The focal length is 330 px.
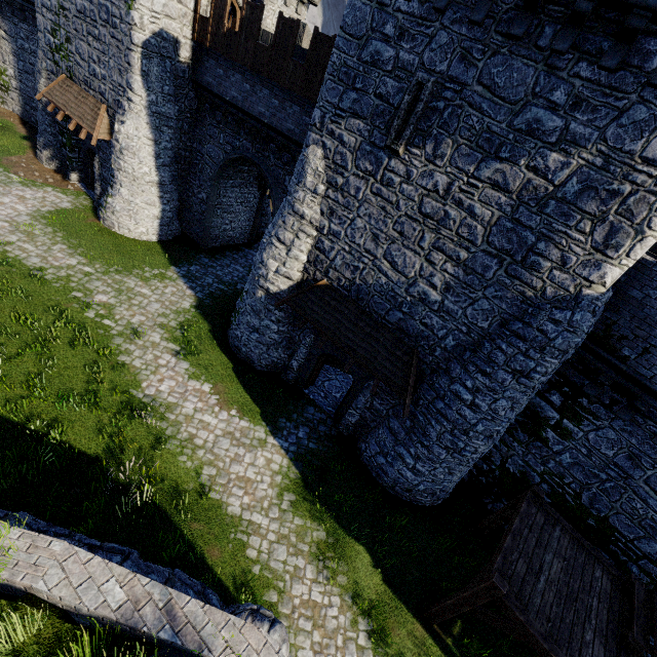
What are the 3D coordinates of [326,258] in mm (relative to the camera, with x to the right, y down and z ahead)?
(-56, -2570, 12008)

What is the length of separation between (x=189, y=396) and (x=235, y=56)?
1478 cm

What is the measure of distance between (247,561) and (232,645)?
5318mm

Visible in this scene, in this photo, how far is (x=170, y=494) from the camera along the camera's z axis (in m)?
9.68

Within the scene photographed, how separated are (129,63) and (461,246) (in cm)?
1690

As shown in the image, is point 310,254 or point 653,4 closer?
point 653,4

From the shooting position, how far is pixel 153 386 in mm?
12266

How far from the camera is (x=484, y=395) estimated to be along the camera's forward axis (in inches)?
383

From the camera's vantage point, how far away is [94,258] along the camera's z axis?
16.5 m

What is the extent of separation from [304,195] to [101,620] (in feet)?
37.2

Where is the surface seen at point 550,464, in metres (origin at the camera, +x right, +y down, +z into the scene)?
(7.63, 4.67, 11.27)

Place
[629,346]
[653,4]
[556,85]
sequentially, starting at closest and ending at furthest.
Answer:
1. [653,4]
2. [556,85]
3. [629,346]

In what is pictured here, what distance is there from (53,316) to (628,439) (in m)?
20.3

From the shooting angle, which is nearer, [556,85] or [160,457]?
[556,85]

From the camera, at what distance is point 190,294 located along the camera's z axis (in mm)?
17094

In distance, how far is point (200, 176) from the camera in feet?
63.0

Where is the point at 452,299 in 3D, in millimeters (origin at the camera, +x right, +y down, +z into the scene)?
(3730, -882, 9906)

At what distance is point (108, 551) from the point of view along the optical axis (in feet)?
18.1

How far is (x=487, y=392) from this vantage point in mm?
9641

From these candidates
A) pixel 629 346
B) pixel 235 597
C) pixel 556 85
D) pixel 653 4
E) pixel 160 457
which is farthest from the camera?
pixel 160 457

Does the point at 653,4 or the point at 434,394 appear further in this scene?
the point at 434,394

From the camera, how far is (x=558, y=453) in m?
11.0

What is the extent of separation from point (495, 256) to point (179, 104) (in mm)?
17569
